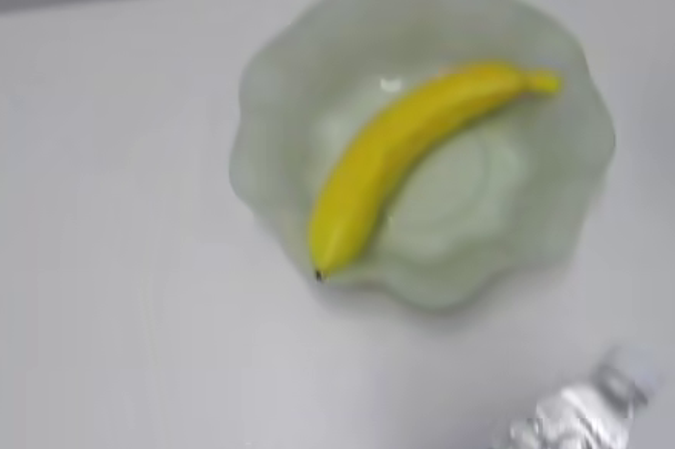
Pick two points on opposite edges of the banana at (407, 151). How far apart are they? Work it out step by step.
True size ~ 16.1 cm
Edges: (309, 234), (512, 64)
Size in the image = sqrt((512 - 309)**2 + (234 - 64)**2) = 265 px
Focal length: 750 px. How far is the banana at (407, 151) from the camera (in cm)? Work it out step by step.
Distance from the camera = focal length * true size / size in the image = 750 * 16.1 / 265 = 45.6 cm
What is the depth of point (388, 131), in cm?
44.0
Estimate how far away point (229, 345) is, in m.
0.45
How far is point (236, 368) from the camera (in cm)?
45.0
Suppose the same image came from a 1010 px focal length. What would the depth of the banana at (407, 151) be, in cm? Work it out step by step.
Distance from the camera = focal length * true size / size in the image = 1010 * 16.1 / 265 = 61.4 cm
